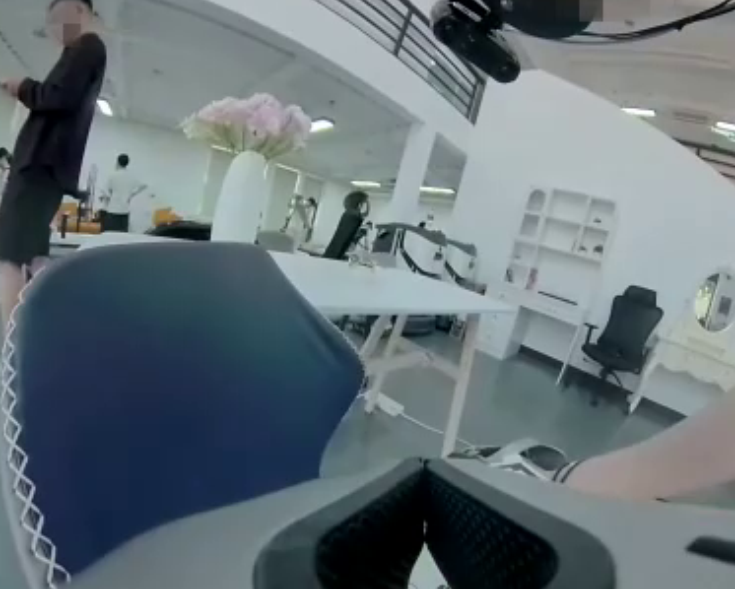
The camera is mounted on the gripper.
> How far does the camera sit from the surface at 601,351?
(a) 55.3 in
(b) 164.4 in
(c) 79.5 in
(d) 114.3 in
c
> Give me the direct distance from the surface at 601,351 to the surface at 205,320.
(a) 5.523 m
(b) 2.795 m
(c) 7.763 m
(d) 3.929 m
b
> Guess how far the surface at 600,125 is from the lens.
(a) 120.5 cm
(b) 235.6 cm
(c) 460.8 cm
b
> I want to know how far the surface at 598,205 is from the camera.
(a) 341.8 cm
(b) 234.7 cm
b
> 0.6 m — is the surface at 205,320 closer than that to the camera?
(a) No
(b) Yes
b
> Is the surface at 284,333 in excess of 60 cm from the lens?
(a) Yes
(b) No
b
